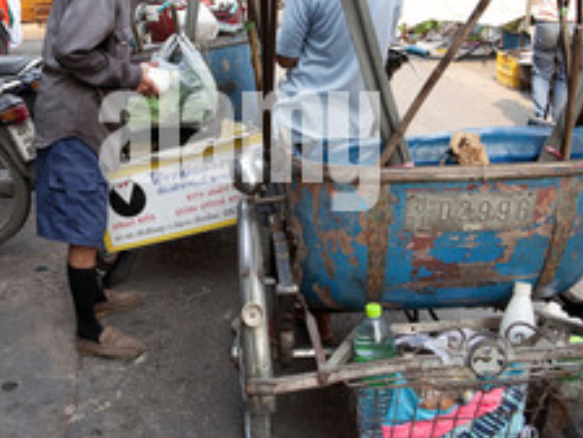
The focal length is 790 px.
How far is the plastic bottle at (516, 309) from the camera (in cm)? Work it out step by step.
Edge pixels: (529, 283), (514, 344)
Actual size: about 20.9 cm
Size in pixels = sqrt((529 - 514)^2 + (344 - 283)^2) = 63 px
Depth = focal length * actual size / size in pixels = 790 * 20.9 / 63 = 262.1 cm
